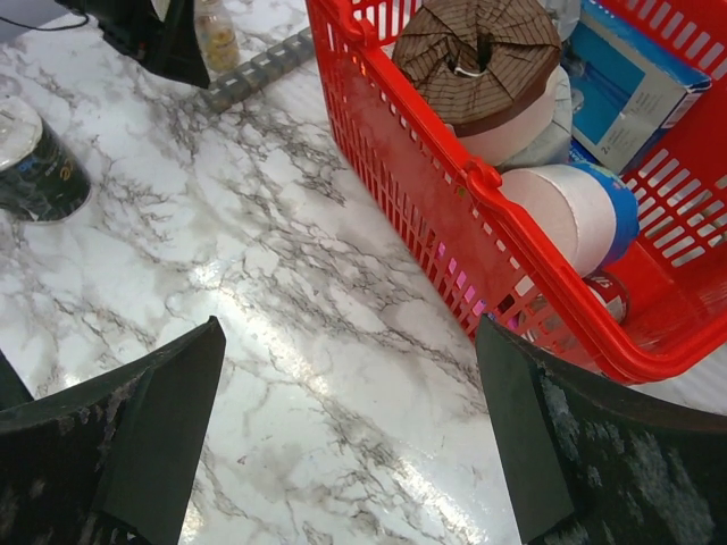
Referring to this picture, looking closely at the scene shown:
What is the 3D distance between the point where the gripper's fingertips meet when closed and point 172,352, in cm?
5.5

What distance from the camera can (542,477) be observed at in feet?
0.313

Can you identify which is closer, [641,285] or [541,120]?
[541,120]

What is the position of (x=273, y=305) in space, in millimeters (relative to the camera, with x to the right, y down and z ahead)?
(-101, 34, 483)

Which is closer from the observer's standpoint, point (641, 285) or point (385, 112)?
point (385, 112)

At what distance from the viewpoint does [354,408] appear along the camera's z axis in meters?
0.441

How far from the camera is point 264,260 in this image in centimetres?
50.7

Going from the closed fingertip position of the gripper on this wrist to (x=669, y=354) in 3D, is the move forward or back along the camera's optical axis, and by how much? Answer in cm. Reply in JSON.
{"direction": "forward", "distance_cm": 7.5}

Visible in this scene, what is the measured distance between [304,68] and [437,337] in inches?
17.19

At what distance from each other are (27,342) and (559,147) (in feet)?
1.830

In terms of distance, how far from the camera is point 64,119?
58.4cm

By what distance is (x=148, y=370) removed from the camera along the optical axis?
102 millimetres

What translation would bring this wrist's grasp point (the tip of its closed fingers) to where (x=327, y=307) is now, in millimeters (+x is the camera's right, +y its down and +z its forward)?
(-36, 15, 337)

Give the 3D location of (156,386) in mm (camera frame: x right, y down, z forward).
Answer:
(-49, 26, 103)

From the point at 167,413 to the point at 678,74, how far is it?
491mm

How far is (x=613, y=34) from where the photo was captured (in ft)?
1.402

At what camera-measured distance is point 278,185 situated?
553 mm

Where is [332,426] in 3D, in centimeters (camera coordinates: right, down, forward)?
(-3.3, 14.7, 43.2)

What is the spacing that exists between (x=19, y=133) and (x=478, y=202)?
0.452m

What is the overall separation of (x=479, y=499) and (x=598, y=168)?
0.322 meters

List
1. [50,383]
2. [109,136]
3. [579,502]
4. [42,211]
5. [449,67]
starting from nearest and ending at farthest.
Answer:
[579,502] < [449,67] < [50,383] < [42,211] < [109,136]

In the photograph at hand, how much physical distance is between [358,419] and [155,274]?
10.79 inches

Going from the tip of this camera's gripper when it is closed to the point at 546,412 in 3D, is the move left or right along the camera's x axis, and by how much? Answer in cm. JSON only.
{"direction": "right", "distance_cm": 4.3}

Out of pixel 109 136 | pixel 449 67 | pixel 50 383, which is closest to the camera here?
pixel 449 67

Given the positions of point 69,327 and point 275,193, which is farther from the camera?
point 275,193

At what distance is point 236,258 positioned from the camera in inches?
19.95

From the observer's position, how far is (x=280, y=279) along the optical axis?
0.498 metres
